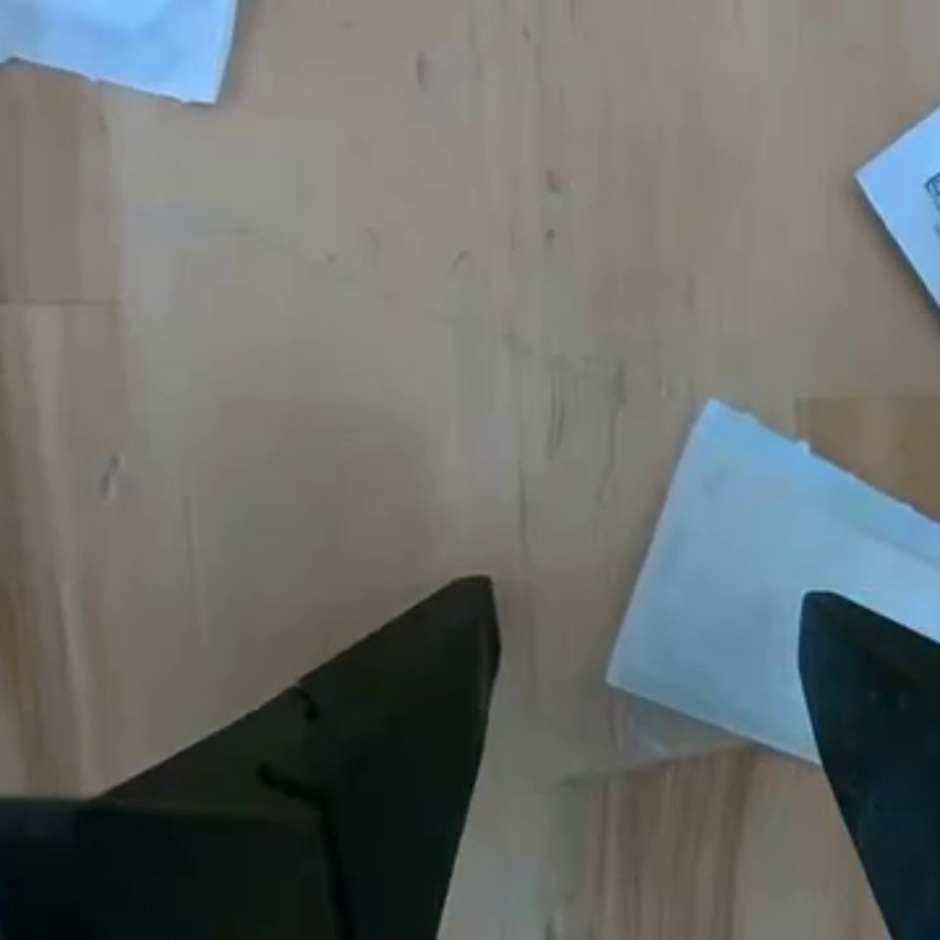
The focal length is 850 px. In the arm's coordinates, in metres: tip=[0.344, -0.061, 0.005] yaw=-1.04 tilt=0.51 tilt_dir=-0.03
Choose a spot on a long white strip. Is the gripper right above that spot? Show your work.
Long white strip: at (779, 531)
Where the gripper would land: (630, 623)
Error right in the picture ≈ 0.022 m
Error up in the picture ≈ 0.012 m
Picture right, in the arm's axes = (cos(yaw), sin(yaw)) = (cos(-1.04), sin(-1.04)) = (0.506, -0.862)
Picture up, in the arm's axes = (-sin(yaw), cos(yaw)) = (0.862, 0.506)
Move = error right · picture right + error up · picture up = 0.022 · (0.506, -0.862) + 0.012 · (0.862, 0.506) = (0.021, -0.013) m
Target = tip + move = (0.344, -0.061) + (0.021, -0.013) = (0.365, -0.074) m
Length of the move = √(0.021² + (-0.013)²) = 0.025 m
Lined up (within 0.02 m)? 0.025 ≥ 0.02, so no
